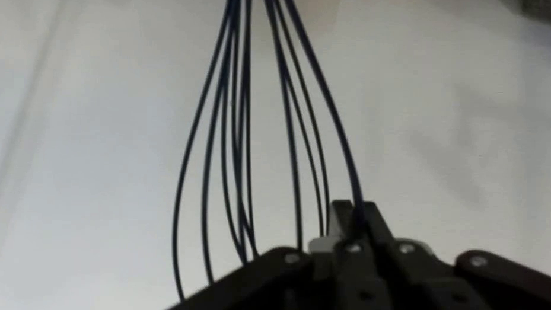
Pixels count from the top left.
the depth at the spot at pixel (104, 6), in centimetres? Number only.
76.0
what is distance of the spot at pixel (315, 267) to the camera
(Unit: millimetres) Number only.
124
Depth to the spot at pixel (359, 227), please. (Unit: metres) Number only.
0.141
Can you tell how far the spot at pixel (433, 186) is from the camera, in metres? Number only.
0.697
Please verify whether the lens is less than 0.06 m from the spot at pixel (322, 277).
no
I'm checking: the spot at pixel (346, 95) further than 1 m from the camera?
no
